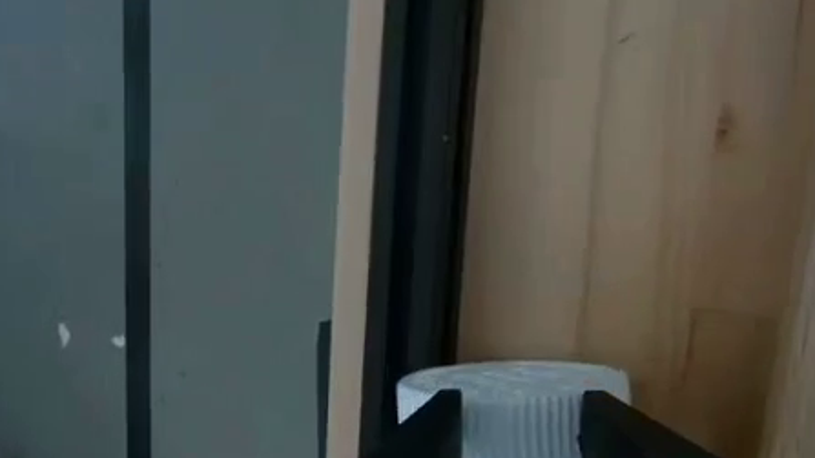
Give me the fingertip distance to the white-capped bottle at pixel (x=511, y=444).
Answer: Distance is 0.6 cm.
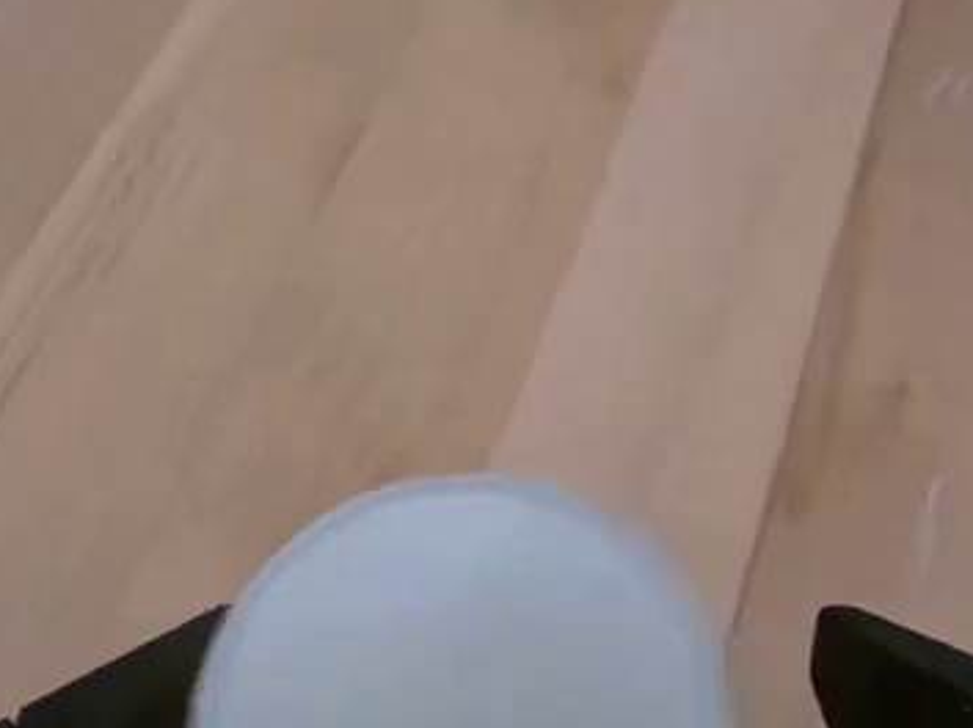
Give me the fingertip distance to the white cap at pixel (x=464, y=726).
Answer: Distance is 3.5 cm.
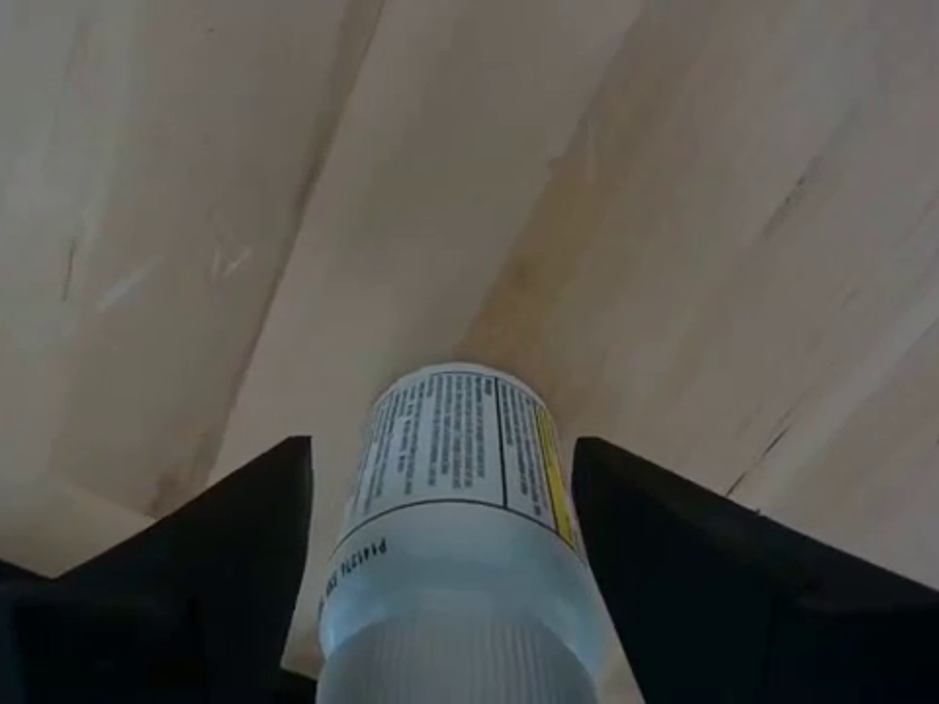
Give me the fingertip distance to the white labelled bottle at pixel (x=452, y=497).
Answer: Distance is 0.5 cm.
